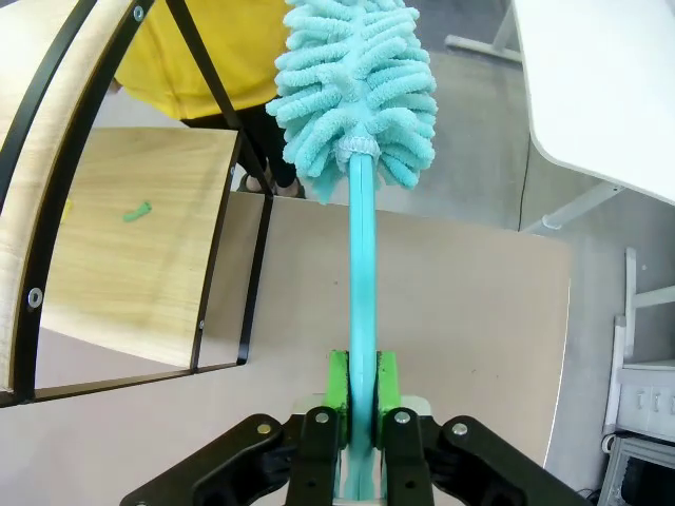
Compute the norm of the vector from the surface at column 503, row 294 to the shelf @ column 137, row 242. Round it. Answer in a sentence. My estimate is 0.40 m.
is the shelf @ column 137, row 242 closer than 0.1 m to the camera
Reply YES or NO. NO
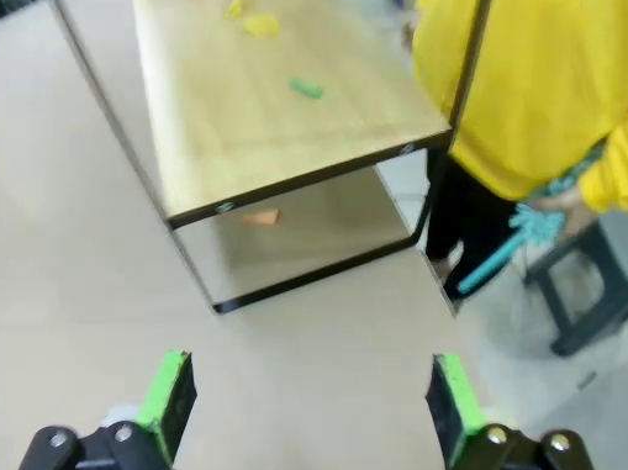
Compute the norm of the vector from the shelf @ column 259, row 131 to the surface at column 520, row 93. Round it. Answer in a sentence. My estimate is 0.37 m.
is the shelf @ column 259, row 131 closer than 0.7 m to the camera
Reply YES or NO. YES
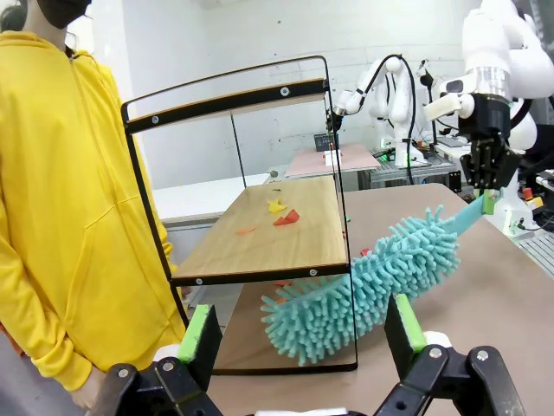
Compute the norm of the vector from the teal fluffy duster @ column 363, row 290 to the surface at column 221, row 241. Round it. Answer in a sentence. My estimate is 0.20 m.
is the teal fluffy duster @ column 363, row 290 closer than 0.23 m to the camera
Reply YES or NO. NO
